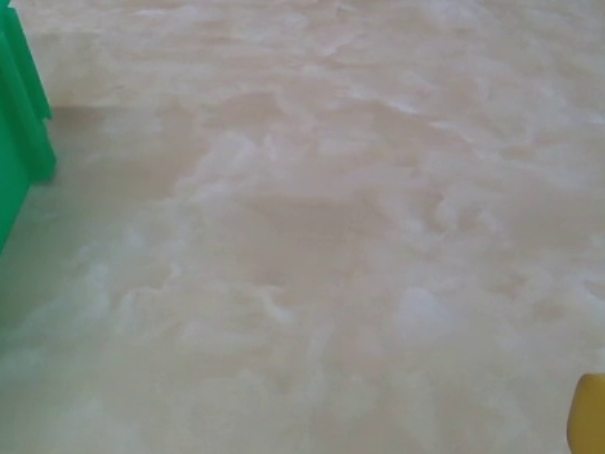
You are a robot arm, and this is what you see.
is pixel (142,29) behind pixel (79,401) depth-wise yep
the depth at pixel (269,233)? Say it as you would aloud. two hundred twenty-eight millimetres
how far away is pixel (335,430) from the camera in this shot
Say it as you would aloud. one hundred eighty-two millimetres
Tell me how far it is between pixel (335,430) and pixel (79,401). Say it as you would aloud. seventy-eight millimetres
